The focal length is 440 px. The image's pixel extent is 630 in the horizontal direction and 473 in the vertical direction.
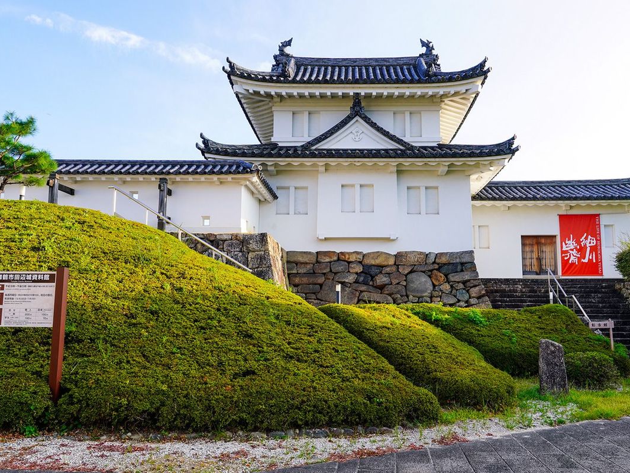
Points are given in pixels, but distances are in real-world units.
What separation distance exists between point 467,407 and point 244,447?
3440 mm

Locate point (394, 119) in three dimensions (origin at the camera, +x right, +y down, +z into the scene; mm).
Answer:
(3187, -4680, 17776)

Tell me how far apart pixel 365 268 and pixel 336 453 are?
10.1 metres

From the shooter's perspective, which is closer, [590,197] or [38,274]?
[38,274]

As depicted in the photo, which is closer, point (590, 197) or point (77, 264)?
point (77, 264)

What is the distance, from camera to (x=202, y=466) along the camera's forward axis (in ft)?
14.8

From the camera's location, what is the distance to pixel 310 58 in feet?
69.3

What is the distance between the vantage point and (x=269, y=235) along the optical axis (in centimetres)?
1268

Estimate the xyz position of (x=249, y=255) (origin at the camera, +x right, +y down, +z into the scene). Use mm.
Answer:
(-1817, 523, 12353)

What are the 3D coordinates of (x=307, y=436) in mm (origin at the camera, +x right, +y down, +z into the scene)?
(-85, 2431, 5405)

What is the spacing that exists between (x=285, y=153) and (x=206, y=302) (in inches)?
352

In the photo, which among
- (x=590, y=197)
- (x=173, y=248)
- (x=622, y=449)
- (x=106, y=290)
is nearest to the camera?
(x=622, y=449)

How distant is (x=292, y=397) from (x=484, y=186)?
1534cm

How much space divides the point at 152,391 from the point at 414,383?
3970 millimetres

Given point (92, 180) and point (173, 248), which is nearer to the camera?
point (173, 248)

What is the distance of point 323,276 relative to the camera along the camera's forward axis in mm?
14818

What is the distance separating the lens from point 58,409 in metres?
5.40

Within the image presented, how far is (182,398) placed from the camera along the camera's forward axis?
5.47 meters

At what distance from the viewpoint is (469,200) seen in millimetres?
15853

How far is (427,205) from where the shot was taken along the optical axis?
52.9ft

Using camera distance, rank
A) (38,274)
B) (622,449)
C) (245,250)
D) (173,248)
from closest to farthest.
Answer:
(622,449)
(38,274)
(173,248)
(245,250)

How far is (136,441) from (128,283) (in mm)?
3246

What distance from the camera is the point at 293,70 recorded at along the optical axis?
19236 mm
